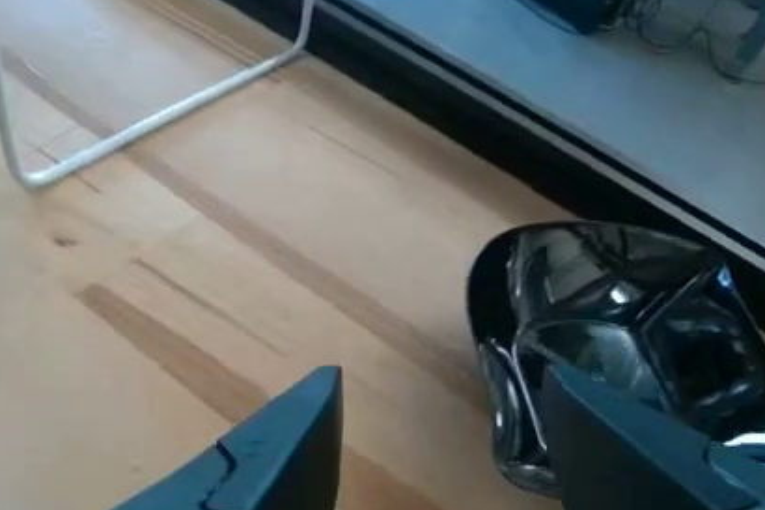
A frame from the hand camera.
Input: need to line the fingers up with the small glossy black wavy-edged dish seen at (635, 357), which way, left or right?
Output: right
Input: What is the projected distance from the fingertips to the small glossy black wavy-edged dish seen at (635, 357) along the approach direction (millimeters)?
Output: approximately 51 millimeters
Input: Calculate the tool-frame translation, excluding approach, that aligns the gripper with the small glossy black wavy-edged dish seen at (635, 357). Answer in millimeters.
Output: right: 56 millimeters; down: 21 millimeters
